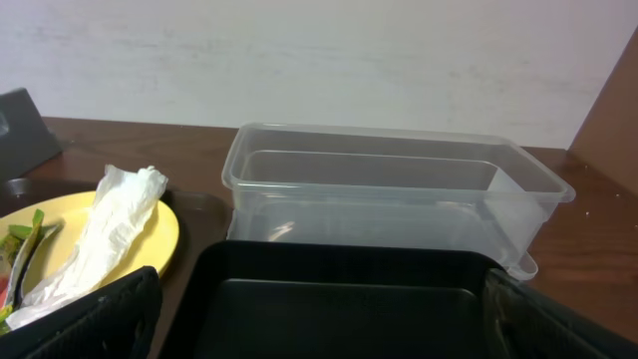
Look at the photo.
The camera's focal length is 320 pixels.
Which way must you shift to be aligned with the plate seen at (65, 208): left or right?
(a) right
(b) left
b
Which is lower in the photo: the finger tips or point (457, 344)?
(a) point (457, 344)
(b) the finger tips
a
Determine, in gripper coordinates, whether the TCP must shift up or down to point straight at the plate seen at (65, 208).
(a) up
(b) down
b
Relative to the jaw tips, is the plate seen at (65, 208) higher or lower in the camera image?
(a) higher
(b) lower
a
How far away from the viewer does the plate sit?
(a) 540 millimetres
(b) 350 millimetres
b
